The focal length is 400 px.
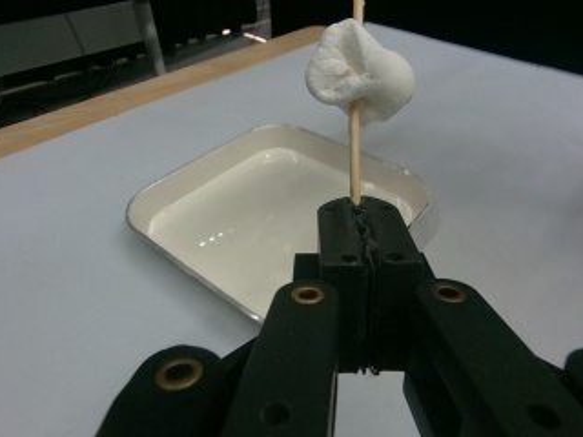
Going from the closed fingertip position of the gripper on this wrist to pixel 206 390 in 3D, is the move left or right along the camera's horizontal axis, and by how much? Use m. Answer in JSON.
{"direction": "left", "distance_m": 0.029}

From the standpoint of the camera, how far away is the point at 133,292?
0.727ft

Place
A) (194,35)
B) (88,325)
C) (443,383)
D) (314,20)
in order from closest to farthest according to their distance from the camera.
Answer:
(443,383) < (88,325) < (314,20) < (194,35)

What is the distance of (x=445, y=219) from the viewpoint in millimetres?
259

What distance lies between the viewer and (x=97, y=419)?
0.171 m

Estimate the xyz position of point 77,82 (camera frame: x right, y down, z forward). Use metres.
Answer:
(-1.012, -0.644, 1.934)

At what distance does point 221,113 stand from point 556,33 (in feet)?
2.335

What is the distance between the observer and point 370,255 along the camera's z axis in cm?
8.4

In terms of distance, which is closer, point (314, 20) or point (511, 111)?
point (511, 111)

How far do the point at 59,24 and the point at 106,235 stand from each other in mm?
1593

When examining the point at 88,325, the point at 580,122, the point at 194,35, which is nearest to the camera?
the point at 88,325

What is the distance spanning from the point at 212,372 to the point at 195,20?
8.339 feet

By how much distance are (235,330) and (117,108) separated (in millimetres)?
328

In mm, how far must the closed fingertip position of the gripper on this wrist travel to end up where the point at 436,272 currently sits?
133

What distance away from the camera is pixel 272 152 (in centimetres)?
32.0

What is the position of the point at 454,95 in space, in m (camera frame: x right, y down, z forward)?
(0.170, -0.128, 0.401)

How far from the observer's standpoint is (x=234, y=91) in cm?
41.1

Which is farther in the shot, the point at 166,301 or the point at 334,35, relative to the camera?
the point at 166,301

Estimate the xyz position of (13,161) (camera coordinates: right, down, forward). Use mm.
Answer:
(-218, -45, 324)

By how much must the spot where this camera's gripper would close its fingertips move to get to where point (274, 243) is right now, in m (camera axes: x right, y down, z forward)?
(-0.027, 0.008, 0.132)

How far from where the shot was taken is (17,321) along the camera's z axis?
0.210m

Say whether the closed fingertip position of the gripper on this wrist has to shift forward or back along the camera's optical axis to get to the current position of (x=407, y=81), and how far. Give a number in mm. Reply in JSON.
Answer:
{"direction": "forward", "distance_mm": 31}

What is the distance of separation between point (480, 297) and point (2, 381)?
21.0cm

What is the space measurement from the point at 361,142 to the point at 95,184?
0.209 m

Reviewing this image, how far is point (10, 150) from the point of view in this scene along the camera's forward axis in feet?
1.230

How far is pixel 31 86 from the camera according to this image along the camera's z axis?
1835 mm

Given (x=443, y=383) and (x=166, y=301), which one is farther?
(x=166, y=301)
